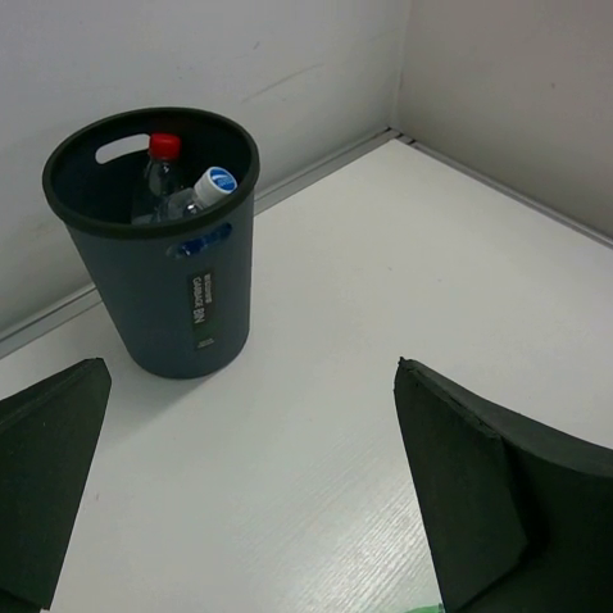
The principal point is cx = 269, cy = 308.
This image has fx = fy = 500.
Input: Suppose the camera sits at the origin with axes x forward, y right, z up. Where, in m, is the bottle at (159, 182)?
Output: (0.533, -0.116, 0.133)
